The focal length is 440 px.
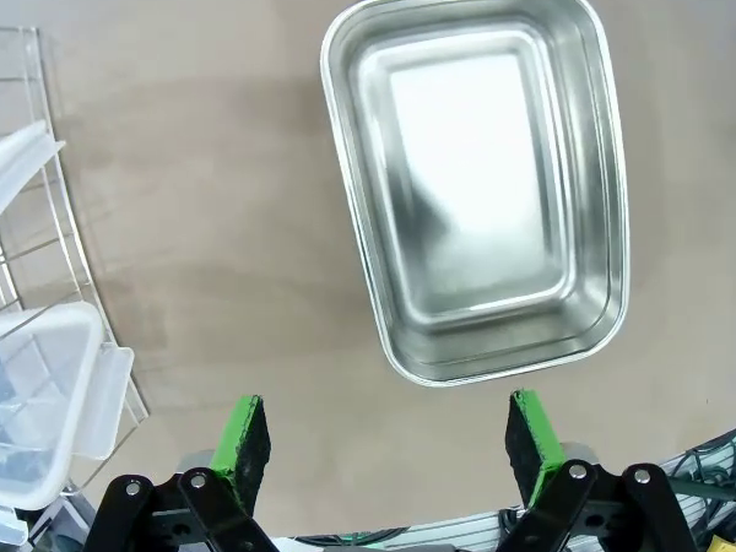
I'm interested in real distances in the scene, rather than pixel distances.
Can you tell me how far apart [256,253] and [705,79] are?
305mm

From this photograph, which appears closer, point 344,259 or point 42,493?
point 42,493

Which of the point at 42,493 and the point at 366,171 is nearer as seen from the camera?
the point at 42,493

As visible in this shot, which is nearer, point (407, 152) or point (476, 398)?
point (407, 152)

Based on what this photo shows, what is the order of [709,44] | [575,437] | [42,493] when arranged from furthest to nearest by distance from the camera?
[575,437] > [709,44] > [42,493]

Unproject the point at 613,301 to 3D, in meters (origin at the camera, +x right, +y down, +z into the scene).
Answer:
(0.126, 0.013, 0.204)

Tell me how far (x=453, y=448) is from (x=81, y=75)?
0.359 metres

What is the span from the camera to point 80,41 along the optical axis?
0.702ft

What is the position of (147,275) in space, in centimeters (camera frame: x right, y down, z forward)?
(-14.3, -0.1, 26.5)

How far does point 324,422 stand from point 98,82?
272 mm

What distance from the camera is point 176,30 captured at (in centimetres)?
21.3

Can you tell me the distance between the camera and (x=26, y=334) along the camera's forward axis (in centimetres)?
23.3

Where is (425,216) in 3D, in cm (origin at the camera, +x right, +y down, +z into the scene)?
(3.2, -3.3, 24.3)

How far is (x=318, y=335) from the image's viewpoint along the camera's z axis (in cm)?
27.2

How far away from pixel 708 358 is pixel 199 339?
0.375 metres

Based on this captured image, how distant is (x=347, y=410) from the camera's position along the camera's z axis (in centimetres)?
29.1

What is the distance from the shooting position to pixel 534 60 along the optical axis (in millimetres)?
210

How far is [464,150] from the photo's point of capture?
0.754 feet

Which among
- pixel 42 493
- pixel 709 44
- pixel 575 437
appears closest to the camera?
pixel 42 493

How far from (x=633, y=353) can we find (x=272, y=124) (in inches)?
10.86

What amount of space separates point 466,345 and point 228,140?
6.91 inches

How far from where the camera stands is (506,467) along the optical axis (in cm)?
30.5

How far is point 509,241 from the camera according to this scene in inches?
9.65
